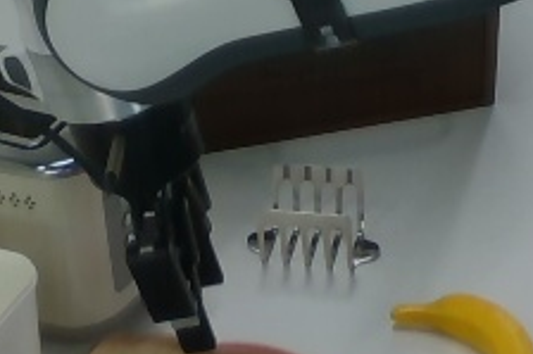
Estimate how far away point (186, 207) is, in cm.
87.1
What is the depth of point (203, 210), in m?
0.920
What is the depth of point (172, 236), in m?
0.863
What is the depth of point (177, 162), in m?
0.845
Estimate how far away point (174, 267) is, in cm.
84.0
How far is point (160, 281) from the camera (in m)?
0.847
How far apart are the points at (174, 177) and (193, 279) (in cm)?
7.1
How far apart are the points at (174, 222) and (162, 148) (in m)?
0.054
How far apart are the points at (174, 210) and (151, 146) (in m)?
0.056
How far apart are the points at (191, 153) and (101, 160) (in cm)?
5.4
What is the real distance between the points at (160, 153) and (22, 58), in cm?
9.8
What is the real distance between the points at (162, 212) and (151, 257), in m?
0.032
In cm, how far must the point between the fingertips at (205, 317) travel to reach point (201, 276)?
3.2
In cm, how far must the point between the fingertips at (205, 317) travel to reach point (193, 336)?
4.8
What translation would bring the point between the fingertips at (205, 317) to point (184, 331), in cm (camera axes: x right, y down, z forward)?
-1.4, 0.2, -4.8
